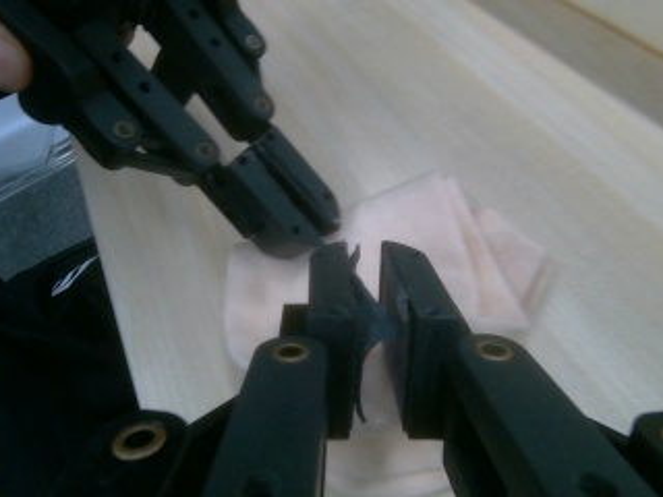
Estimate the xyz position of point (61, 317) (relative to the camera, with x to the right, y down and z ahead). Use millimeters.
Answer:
(-164, 42, 268)

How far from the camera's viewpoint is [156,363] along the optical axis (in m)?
0.167

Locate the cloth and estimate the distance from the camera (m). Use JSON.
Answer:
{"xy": [463, 257], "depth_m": 0.157}

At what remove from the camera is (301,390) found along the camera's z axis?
5.7 cm

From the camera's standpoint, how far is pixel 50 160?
3.742 feet

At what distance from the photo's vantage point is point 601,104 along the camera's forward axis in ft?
0.619

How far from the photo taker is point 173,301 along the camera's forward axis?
179 mm

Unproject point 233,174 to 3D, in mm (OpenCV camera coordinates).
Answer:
(-29, -22, 133)

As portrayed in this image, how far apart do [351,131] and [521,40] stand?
0.094 metres

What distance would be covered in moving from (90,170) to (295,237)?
14.3 cm

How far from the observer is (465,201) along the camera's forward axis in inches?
6.74

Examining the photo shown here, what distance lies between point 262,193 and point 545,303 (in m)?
0.101

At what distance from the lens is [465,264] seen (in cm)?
15.6

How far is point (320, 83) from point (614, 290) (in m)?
0.158

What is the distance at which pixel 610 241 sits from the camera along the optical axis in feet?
0.523

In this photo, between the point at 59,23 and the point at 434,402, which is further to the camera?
the point at 59,23

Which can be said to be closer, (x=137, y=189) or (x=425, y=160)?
(x=425, y=160)

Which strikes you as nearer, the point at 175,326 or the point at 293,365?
the point at 293,365
